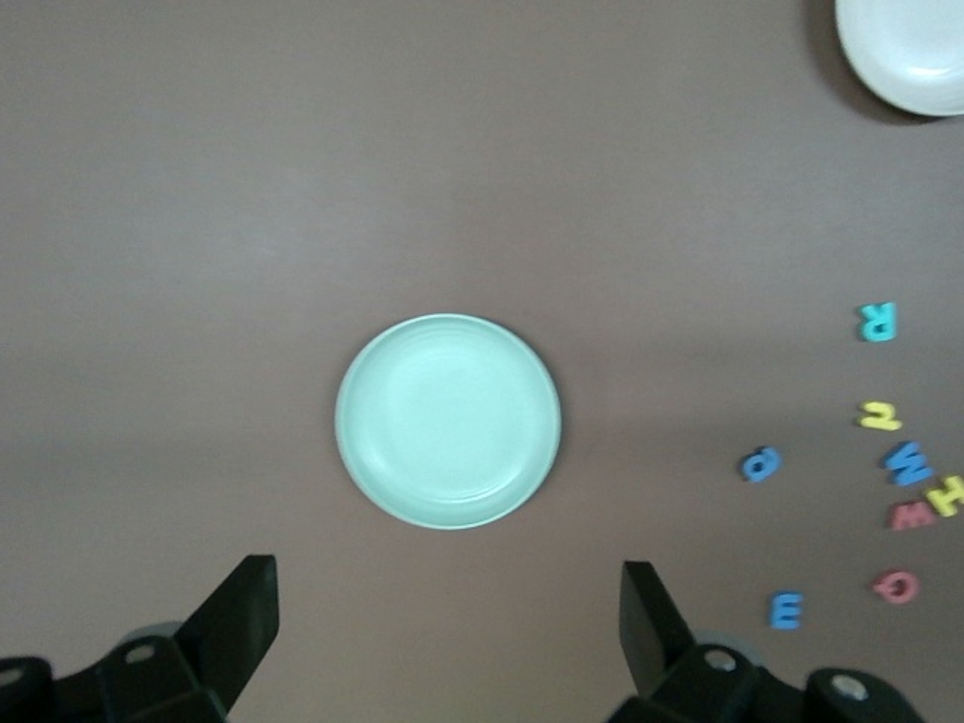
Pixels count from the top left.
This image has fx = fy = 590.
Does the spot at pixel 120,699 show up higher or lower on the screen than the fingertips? lower
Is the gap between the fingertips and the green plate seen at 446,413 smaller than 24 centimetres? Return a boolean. false
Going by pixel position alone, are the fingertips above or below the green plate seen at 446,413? below
